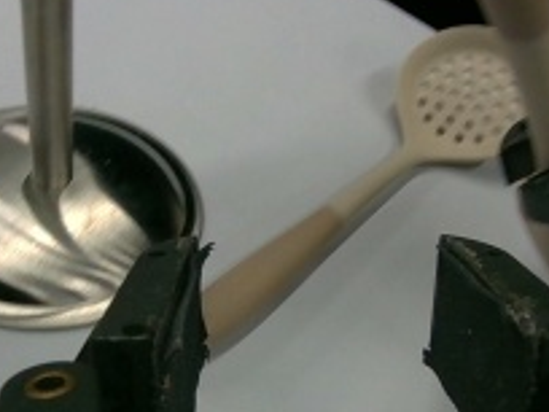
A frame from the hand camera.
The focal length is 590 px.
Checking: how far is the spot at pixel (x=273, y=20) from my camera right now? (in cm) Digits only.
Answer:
48.6
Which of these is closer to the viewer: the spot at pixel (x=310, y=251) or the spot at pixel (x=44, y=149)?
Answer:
spot at pixel (x=44, y=149)
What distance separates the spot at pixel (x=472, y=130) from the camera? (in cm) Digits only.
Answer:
40.0
